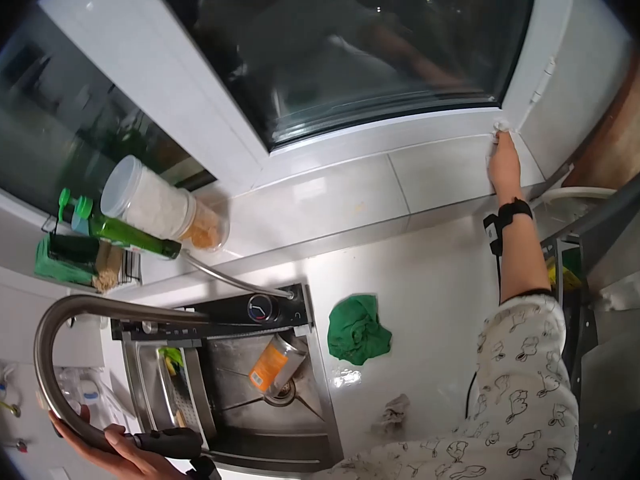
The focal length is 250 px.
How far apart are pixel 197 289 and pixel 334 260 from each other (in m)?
0.31

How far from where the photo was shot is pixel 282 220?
440 mm

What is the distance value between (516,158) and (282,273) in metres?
0.52

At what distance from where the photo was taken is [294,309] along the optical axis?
1.429 ft

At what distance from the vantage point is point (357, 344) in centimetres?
40.4

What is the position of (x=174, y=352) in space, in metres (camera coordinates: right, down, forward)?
(-0.471, 0.357, 0.628)

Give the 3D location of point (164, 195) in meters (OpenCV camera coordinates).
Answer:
(-0.216, -0.064, 0.289)

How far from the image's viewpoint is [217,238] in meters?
0.44

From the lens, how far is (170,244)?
43.3cm

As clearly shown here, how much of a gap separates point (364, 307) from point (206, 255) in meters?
0.31

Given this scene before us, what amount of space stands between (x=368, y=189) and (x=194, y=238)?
0.32 metres

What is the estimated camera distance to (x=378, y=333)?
16.15 inches

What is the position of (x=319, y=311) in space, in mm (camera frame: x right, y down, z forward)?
(-2, 138, 462)

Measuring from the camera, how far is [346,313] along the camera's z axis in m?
0.43

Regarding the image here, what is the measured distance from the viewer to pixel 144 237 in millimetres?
373

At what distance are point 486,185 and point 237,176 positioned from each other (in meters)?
0.47

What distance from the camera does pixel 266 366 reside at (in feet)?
1.79

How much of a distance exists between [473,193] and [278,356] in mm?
560
